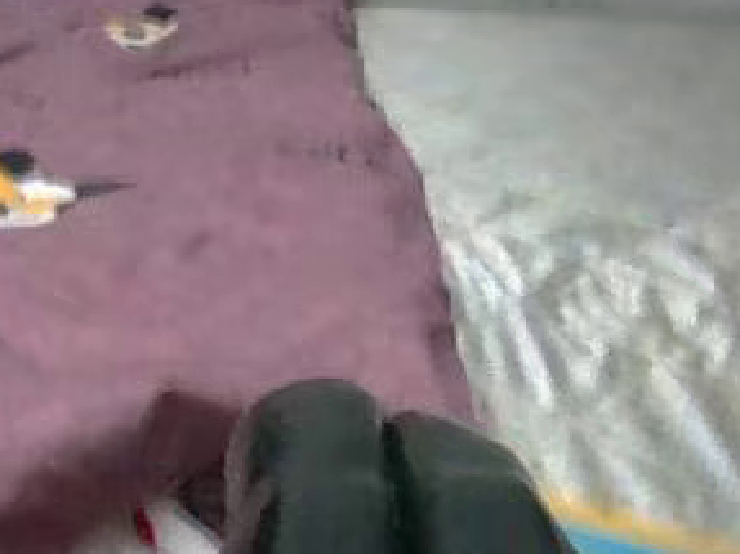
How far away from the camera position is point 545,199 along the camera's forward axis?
840mm

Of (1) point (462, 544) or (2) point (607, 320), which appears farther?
(2) point (607, 320)

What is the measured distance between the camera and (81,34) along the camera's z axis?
3.603ft

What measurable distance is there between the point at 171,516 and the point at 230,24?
0.86 metres

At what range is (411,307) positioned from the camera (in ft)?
1.86

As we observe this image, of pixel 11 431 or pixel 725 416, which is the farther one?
pixel 725 416

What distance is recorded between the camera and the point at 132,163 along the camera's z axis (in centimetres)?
78.3

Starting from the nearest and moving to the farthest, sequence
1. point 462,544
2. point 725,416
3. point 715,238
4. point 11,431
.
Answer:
point 462,544
point 11,431
point 725,416
point 715,238

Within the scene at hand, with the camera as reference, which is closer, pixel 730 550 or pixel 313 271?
pixel 730 550

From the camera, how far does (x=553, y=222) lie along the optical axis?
0.80 metres

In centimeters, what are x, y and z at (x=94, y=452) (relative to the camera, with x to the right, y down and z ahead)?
(-9.3, 5.9, 34.3)

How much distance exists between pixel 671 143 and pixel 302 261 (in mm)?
498

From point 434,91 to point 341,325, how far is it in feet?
2.00

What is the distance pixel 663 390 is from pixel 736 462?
6.9 cm

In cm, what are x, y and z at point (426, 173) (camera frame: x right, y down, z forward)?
(4.6, -8.3, 87.4)

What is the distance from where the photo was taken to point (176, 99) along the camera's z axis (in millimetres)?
930

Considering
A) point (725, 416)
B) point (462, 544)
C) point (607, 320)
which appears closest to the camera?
point (462, 544)

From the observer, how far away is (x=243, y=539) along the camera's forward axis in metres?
0.07

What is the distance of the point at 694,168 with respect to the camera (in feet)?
3.06

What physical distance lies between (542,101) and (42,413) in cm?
84.5

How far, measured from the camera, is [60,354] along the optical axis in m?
0.52

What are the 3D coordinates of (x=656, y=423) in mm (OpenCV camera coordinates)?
(150, 78, 551)

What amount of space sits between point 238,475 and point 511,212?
0.73m
